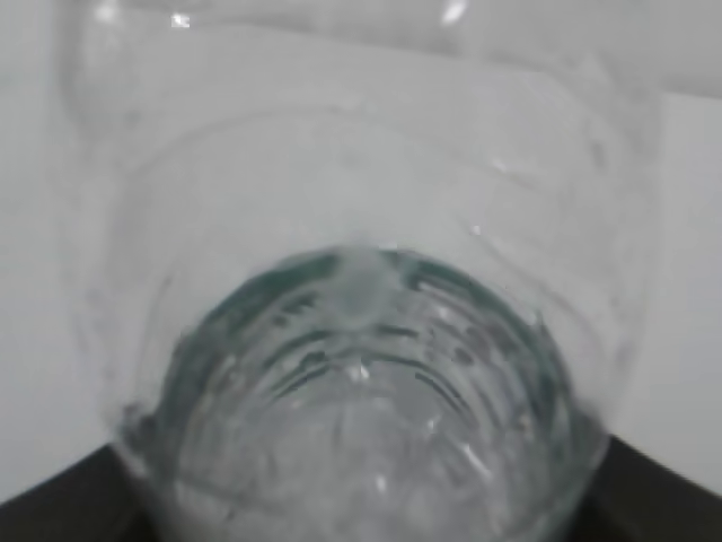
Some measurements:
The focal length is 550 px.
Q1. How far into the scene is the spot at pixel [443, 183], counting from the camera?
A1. roughly 28.3 centimetres

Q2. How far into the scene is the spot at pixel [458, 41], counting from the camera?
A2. roughly 40.1 centimetres

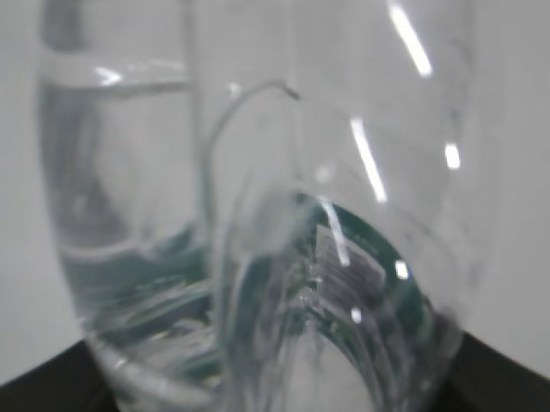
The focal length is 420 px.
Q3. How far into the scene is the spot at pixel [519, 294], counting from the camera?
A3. roughly 25.2 centimetres

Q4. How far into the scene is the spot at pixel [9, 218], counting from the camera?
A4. roughly 23.0 centimetres

